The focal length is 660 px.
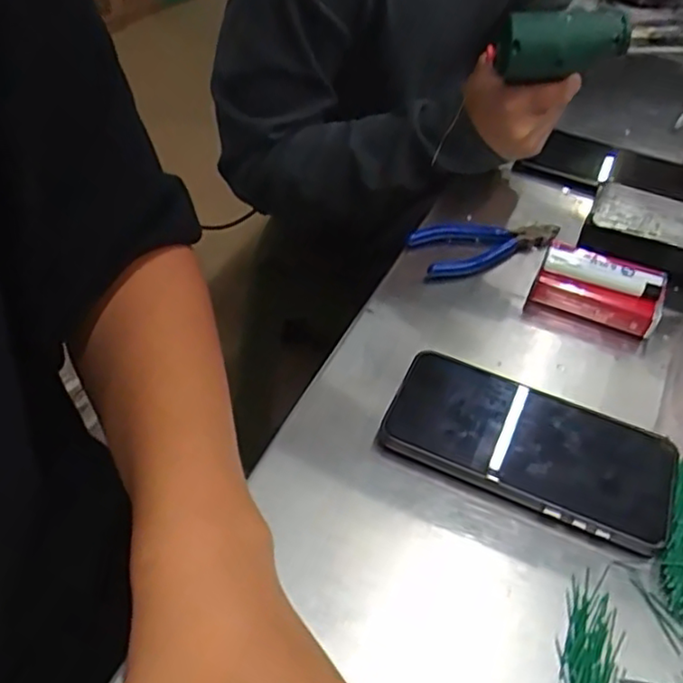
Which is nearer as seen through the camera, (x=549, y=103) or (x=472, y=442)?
(x=472, y=442)

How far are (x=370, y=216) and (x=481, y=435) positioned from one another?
0.332 metres

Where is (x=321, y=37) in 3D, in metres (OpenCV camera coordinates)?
(-0.018, -0.275, 0.592)

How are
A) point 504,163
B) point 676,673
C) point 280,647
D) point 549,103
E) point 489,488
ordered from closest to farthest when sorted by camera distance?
point 280,647
point 676,673
point 489,488
point 549,103
point 504,163

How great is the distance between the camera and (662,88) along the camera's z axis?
27.80 inches

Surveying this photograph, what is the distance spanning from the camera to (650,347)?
45.7cm

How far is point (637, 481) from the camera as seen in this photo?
0.362 meters

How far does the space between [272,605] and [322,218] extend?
50.3 cm

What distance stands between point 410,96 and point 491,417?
13.90 inches

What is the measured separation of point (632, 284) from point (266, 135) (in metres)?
0.372

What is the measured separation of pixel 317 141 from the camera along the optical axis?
61.6 centimetres

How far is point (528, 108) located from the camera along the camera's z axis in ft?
1.718

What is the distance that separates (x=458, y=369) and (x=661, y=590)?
163mm

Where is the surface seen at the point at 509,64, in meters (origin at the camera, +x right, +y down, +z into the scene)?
(0.129, -0.213, 0.504)

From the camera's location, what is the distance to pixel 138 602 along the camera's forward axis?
0.232 m

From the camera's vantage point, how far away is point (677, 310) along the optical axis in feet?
1.677

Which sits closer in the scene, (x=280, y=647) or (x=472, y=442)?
(x=280, y=647)

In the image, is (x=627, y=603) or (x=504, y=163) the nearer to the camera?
(x=627, y=603)

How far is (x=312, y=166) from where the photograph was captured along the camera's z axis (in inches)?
25.26

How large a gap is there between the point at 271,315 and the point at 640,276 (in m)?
0.654

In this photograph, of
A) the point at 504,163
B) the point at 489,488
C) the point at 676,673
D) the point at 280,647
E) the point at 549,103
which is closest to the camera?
the point at 280,647

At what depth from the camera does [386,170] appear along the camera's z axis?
618 mm

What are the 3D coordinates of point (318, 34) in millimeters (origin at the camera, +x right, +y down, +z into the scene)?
(-21, -276, 589)
